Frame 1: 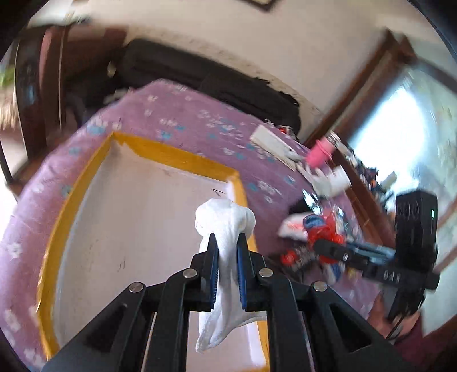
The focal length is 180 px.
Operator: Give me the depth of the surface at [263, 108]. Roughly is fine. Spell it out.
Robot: One hundred fifty centimetres.
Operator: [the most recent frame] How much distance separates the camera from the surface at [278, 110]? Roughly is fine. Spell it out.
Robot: One hundred fifty-three centimetres.
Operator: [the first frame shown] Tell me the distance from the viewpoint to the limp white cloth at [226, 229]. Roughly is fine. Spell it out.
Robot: Eleven centimetres.
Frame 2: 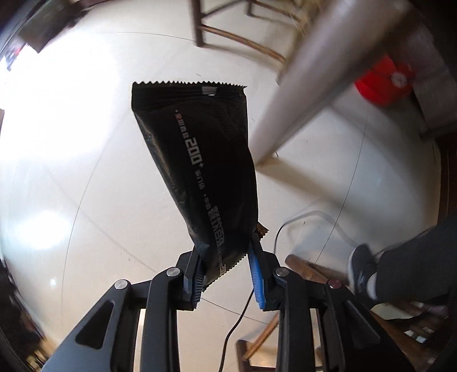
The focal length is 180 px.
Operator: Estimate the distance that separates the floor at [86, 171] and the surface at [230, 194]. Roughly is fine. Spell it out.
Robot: Fifty-eight centimetres.
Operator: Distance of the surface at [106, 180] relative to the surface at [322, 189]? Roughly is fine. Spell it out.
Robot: Sixty-two centimetres.
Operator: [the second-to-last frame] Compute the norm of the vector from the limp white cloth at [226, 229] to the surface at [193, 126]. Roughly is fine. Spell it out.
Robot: Thirty-nine centimetres.
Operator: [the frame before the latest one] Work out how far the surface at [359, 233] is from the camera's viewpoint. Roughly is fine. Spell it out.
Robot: Fifty-one centimetres.
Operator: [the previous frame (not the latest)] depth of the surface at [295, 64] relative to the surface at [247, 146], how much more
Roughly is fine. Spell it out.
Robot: Eighty-two centimetres.
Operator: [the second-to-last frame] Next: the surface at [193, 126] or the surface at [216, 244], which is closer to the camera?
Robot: The surface at [216, 244].
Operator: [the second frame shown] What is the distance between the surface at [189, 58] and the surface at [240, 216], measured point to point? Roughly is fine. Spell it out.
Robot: Sixty centimetres.
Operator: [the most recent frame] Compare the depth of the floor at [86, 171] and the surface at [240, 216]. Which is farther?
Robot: The floor at [86, 171].
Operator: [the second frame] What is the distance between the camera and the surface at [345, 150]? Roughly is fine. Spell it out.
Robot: Forty-three centimetres.
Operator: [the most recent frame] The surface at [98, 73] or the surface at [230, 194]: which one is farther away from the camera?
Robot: The surface at [98, 73].
